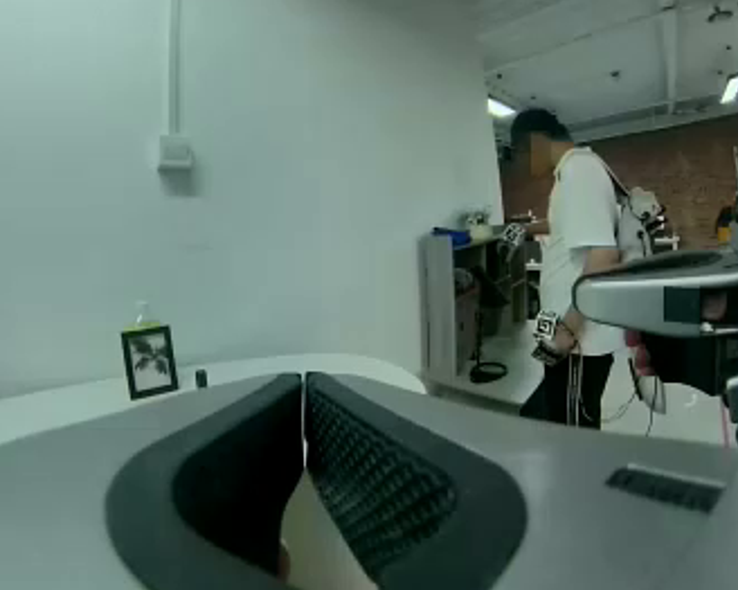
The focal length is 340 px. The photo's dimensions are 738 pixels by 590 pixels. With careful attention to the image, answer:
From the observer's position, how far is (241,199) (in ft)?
3.06

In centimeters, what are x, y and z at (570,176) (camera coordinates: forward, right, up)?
(109.4, 71.6, 37.1)

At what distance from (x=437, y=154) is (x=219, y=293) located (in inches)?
48.85

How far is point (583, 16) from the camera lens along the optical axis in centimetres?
203.3

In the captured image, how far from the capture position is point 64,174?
58.3cm

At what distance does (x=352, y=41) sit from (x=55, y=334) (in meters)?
1.46

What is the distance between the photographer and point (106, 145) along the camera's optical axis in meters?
0.64

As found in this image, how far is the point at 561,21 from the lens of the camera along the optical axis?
211.4 cm

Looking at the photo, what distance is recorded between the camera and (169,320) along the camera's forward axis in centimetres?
83.7

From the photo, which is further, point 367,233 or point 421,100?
point 421,100

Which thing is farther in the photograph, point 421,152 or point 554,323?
point 421,152

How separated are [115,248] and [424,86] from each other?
153.9 centimetres

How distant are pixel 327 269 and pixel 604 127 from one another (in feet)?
16.90

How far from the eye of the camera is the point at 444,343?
1.54 metres

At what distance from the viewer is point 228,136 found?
86.9cm

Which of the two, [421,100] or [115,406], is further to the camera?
[421,100]

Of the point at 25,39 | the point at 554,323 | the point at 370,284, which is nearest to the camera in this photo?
the point at 25,39

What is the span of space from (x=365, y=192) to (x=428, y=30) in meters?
1.11

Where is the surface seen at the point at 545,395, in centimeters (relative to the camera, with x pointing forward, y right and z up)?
(134.9, 69.4, -41.1)

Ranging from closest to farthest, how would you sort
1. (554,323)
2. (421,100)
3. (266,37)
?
(266,37) → (554,323) → (421,100)

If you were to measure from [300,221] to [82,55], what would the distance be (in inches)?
32.67

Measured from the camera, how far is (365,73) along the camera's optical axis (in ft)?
4.00

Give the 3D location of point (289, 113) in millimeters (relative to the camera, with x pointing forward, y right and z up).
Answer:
(1001, -254, 599)
